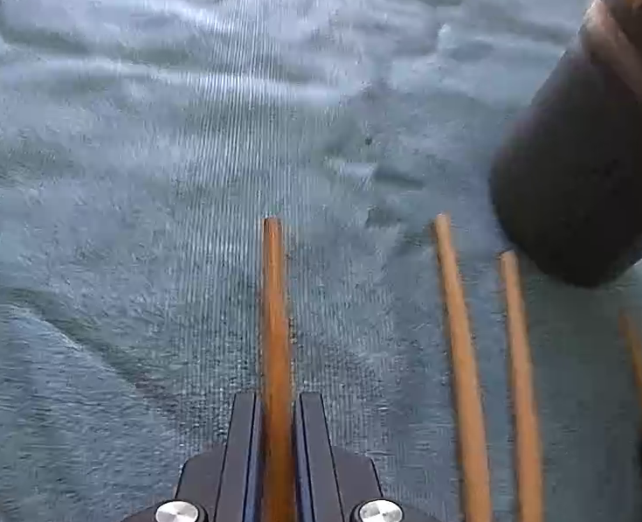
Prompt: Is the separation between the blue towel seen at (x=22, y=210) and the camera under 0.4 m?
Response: Yes.

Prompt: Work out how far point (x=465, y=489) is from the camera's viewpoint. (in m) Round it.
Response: About 0.14 m.

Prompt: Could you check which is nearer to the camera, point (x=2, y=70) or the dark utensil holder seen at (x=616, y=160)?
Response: The dark utensil holder seen at (x=616, y=160).

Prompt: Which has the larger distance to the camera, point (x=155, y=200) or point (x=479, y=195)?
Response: Point (x=479, y=195).

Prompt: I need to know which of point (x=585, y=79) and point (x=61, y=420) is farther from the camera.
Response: Point (x=585, y=79).

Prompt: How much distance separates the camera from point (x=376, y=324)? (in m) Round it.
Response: About 0.16 m.

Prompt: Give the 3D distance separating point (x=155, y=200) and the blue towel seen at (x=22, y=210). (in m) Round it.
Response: About 0.04 m.

